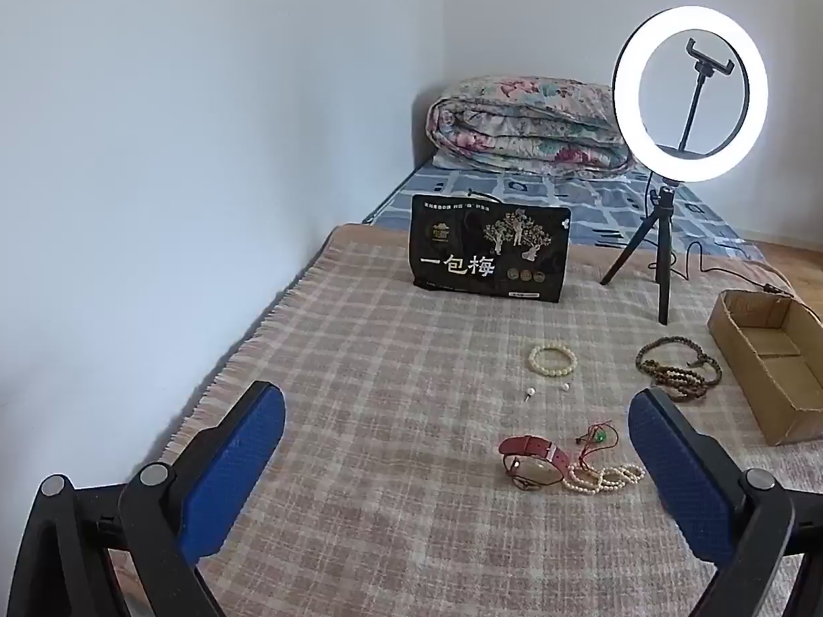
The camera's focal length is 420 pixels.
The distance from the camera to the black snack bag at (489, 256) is 0.62 m.
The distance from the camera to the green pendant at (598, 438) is 0.38 m.
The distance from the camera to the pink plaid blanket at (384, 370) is 0.47 m.
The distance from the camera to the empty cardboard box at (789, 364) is 0.45 m.
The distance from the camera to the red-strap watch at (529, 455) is 0.32 m.
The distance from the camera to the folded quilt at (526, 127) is 1.30 m.
